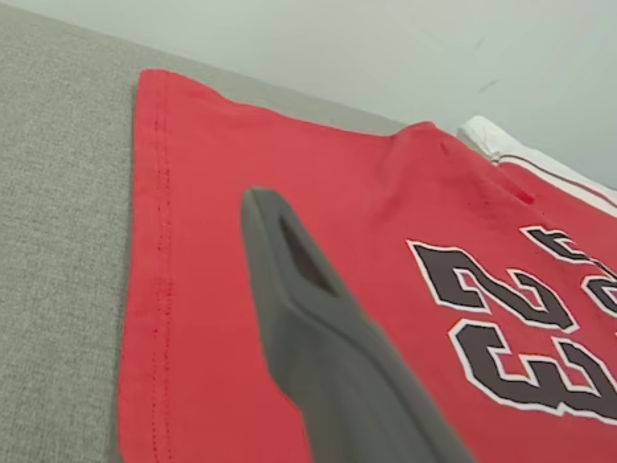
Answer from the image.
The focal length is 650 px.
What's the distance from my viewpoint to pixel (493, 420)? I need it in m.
~0.272 m.
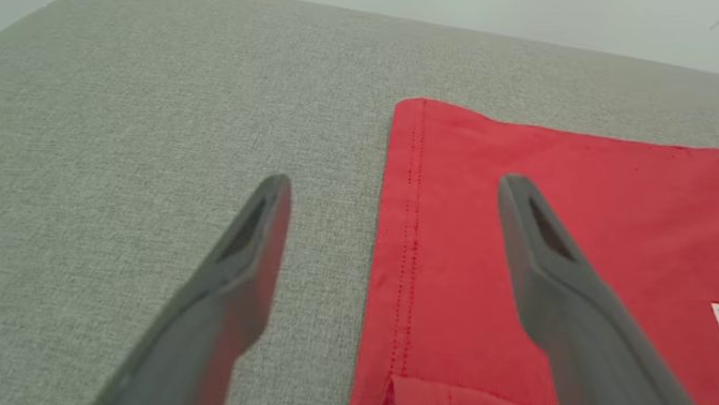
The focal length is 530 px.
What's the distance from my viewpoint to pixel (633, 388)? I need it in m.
~0.063 m.
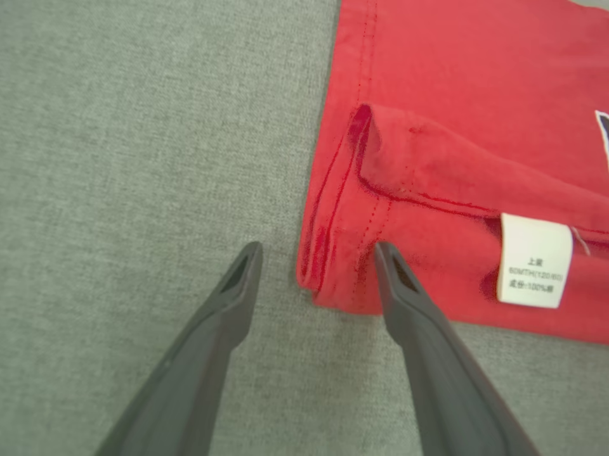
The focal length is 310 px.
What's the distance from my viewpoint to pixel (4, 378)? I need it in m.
~0.079 m.
